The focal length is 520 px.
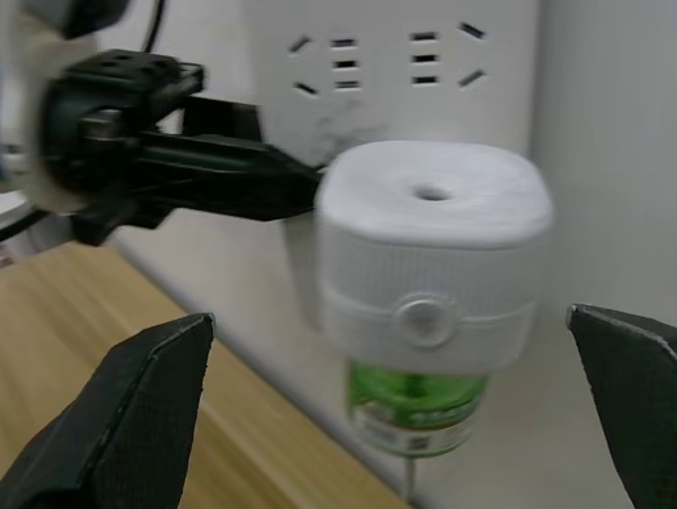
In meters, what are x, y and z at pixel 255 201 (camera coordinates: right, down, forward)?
(-0.028, -0.017, 0.174)

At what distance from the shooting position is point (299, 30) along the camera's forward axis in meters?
0.15

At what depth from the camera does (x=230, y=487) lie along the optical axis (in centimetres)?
35.7

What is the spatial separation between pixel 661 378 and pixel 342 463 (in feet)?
1.08

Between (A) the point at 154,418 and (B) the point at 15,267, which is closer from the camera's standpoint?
(A) the point at 154,418

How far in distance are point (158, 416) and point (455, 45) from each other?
0.406 ft

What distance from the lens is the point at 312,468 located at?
367mm

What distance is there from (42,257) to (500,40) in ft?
2.09

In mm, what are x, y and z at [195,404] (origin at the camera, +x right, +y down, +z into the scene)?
(-26, 27, 93)

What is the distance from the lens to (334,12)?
0.15 meters

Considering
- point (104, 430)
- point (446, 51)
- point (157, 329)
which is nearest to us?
point (104, 430)

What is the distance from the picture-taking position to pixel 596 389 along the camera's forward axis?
0.302ft

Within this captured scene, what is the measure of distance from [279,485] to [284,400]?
77mm

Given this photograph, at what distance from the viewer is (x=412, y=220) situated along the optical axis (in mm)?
109

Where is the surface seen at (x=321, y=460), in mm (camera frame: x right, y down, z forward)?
(-12, 152, 372)

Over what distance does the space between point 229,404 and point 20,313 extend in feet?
0.91

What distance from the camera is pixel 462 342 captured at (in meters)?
0.12

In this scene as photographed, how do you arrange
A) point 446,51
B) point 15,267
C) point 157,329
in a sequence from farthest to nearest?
point 15,267, point 446,51, point 157,329

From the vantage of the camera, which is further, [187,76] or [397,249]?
[187,76]

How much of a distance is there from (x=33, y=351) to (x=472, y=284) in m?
0.50

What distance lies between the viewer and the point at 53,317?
1.729ft

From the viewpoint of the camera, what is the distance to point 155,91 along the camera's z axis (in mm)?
181

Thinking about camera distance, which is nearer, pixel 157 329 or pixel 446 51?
pixel 157 329
